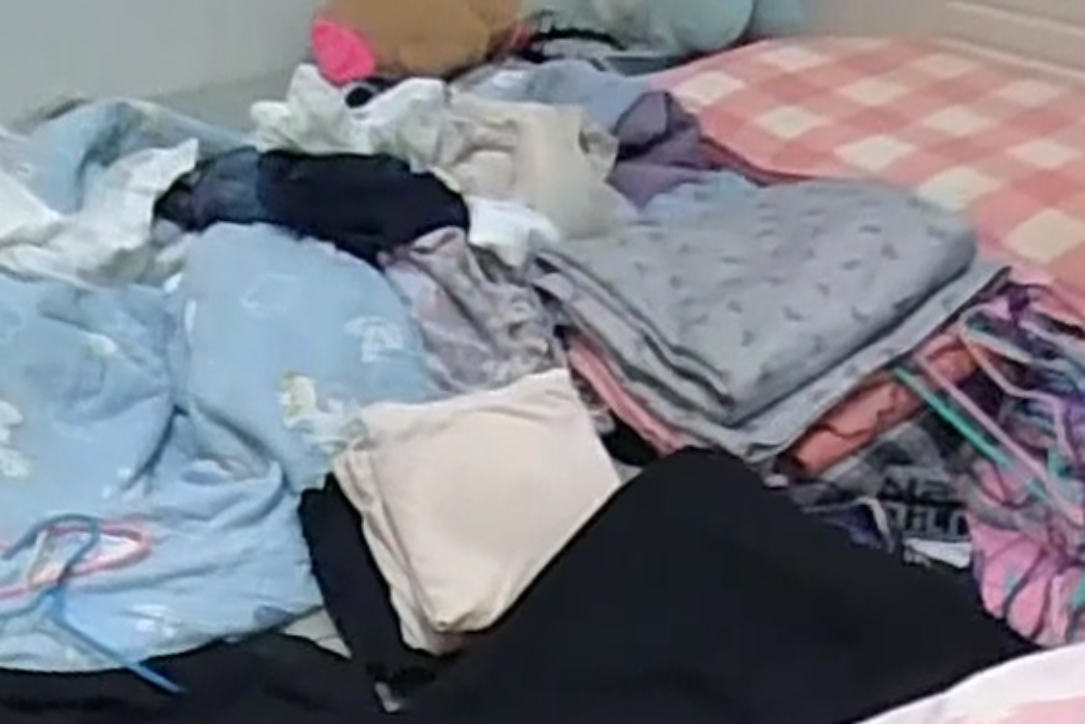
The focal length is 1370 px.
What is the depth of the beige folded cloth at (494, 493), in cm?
83.5
